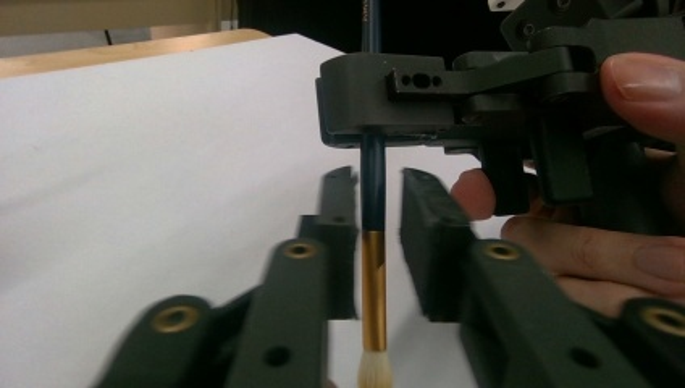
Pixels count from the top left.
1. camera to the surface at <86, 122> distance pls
About 27.5 cm.
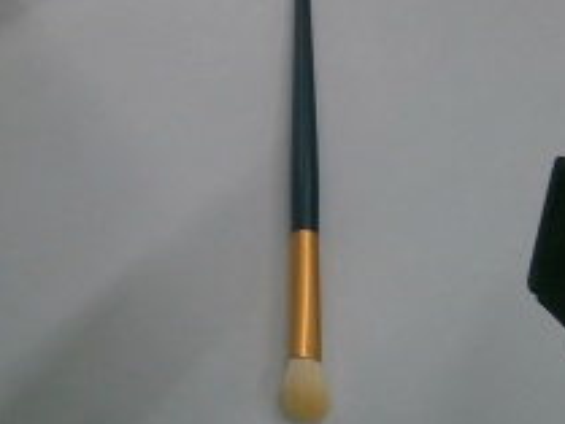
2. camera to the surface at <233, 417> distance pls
About 14.2 cm.
